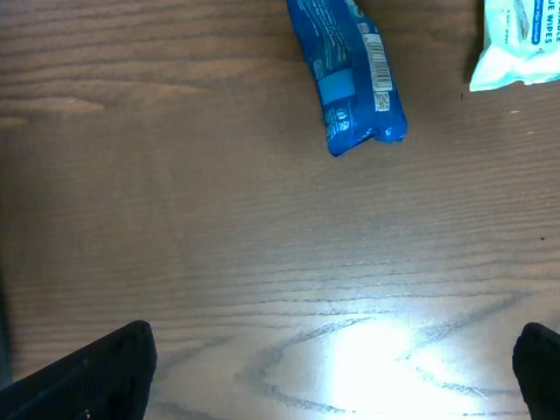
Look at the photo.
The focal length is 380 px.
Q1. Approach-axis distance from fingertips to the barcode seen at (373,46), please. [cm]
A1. 18.3

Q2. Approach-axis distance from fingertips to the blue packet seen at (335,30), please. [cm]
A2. 18.7

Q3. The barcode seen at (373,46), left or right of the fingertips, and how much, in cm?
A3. right 2.6

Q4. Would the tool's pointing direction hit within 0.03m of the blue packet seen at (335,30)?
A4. No

